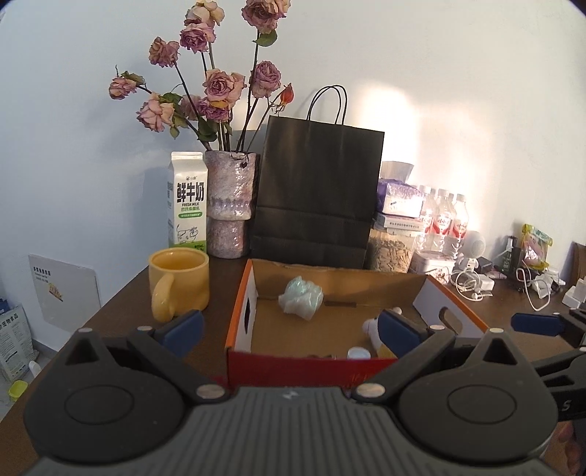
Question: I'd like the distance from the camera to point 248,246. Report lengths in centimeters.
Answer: 64.5 cm

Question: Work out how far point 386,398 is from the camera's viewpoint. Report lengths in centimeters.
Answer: 5.6 cm

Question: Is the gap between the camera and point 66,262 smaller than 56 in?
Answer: yes

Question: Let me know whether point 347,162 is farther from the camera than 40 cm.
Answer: yes

